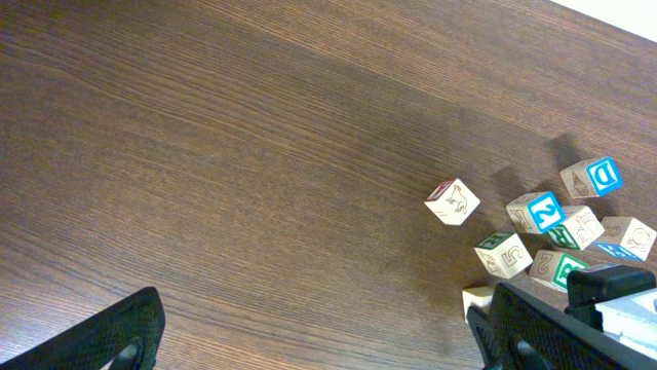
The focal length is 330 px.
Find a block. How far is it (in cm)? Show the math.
Pixel: (453, 201)
Endpoints: (438, 187), (468, 217)
Size in the image = sqrt((468 - 438)^2 + (217 - 187)^2) = 42 px
True size: about 3.7 cm
Depth = focal length * true size / size in the image = 330 * 3.7 / 42 = 29.1 cm
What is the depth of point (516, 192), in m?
0.334
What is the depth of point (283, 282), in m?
0.300
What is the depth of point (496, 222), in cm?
32.9
